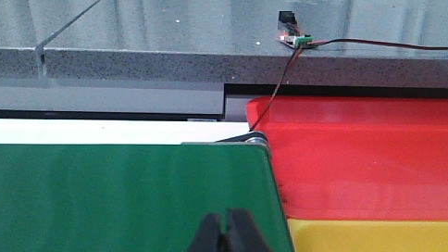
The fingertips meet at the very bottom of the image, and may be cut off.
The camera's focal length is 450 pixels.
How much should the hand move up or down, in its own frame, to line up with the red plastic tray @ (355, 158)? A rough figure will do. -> down 0.15 metres
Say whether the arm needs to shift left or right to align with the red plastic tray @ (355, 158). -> right
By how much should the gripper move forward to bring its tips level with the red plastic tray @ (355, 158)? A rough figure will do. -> 0.38 metres
